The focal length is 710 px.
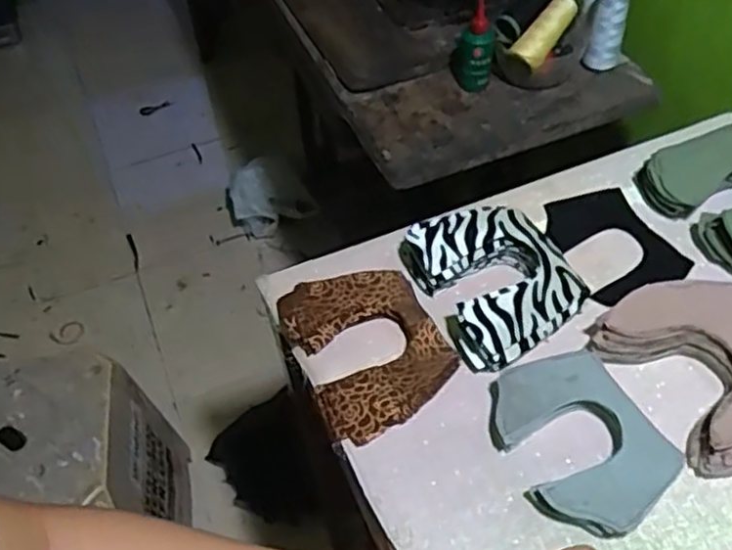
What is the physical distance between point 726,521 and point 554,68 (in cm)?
56.7

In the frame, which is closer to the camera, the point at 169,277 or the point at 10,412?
the point at 10,412

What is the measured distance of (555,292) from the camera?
665 millimetres

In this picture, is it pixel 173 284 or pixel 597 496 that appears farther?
pixel 173 284

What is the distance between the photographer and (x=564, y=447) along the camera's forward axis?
1.989 feet

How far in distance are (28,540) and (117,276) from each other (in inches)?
55.42

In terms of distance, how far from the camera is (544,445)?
61.2 cm

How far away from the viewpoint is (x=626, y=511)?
1.787ft

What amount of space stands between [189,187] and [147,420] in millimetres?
918

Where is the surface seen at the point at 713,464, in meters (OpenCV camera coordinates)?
(0.280, 0.152, 0.572)

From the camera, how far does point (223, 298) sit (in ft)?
5.311

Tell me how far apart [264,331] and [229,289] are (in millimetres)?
148

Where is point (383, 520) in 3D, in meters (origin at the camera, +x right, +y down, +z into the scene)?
(0.014, 0.199, 0.579)

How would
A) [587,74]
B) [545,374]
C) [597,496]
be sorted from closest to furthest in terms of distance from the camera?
1. [597,496]
2. [545,374]
3. [587,74]

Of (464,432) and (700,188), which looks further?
(700,188)

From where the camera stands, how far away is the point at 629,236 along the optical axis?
74.6 cm

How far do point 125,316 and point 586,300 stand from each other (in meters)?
1.185

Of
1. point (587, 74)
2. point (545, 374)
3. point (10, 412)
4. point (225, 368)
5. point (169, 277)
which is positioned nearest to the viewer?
point (545, 374)

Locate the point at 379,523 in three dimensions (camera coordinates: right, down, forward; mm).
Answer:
(11, 202, 579)

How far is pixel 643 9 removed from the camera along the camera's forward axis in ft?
3.093

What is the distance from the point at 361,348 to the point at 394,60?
1.439 ft

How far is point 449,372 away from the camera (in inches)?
25.71

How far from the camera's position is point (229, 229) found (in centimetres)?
174.9
